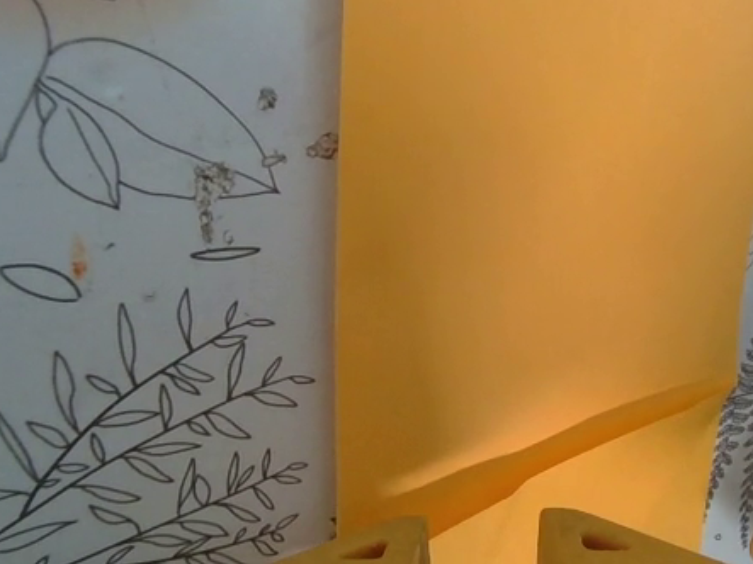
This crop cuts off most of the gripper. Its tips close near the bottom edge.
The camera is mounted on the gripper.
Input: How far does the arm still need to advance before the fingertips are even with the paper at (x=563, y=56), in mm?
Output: The paper at (x=563, y=56): 37 millimetres.
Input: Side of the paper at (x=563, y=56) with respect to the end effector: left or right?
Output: Going by the photo, right.
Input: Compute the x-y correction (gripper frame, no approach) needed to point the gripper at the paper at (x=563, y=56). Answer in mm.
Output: Move the gripper 12 millimetres to the right and 61 millimetres up.
